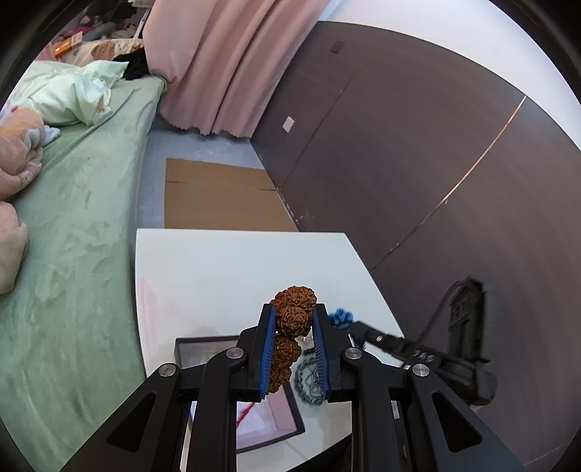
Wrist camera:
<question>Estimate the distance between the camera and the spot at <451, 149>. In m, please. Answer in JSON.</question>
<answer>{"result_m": 0.55}</answer>
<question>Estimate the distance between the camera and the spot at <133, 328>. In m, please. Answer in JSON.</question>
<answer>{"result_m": 0.20}</answer>
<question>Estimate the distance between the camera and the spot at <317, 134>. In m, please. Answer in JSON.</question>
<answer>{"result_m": 1.06}</answer>
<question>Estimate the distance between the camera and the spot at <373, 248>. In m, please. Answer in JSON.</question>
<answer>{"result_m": 0.84}</answer>
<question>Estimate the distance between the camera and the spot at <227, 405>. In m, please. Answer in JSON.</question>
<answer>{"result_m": 0.05}</answer>
